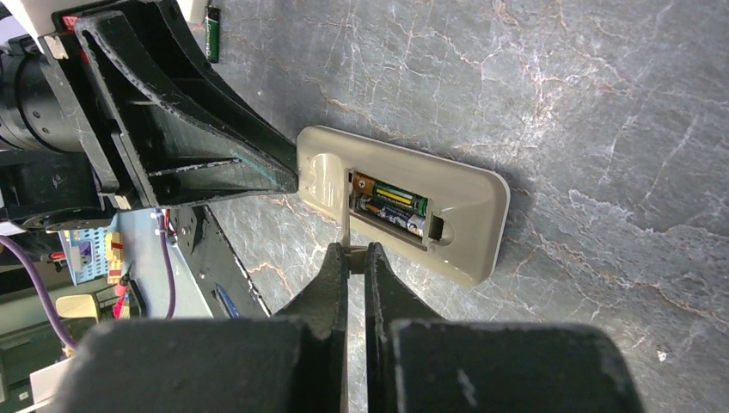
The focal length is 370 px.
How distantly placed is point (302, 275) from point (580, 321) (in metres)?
0.189

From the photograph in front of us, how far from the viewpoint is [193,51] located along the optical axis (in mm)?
212

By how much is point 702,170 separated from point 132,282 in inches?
33.29

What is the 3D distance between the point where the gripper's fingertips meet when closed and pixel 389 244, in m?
0.031

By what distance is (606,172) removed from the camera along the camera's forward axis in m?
0.125

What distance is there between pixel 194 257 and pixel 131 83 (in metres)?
0.298

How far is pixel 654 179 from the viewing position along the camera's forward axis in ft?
0.378

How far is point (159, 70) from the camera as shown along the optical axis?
0.597 ft

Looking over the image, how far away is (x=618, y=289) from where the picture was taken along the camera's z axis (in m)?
0.128

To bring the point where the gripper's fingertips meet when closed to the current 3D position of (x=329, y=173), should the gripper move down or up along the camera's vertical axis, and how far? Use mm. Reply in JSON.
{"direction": "up", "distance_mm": 35}

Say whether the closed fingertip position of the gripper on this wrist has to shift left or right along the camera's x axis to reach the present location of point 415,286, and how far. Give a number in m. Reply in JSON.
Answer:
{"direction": "right", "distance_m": 0.030}

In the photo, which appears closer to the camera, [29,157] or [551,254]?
[551,254]

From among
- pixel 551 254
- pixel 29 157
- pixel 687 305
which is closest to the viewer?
pixel 687 305

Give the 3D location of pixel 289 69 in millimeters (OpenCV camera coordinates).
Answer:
(-48, -90, 242)

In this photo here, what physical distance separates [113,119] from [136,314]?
694mm

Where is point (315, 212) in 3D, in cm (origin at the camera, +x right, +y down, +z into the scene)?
(-3.2, 0.4, 25.2)

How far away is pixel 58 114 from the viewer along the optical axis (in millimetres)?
189

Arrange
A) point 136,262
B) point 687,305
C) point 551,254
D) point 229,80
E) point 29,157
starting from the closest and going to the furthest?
point 687,305, point 551,254, point 229,80, point 29,157, point 136,262

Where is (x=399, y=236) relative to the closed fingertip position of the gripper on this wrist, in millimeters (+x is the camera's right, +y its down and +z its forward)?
(18, -4, 20)

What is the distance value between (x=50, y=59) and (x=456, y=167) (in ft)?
0.591

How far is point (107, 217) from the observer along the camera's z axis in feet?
1.294

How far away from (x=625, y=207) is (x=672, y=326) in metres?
0.041

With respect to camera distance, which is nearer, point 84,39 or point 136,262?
point 84,39

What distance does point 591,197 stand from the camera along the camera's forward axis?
12.9 centimetres

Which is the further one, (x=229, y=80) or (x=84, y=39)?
(x=229, y=80)

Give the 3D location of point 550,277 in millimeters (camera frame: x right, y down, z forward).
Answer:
(74, 27, 145)

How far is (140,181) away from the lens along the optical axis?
0.662ft
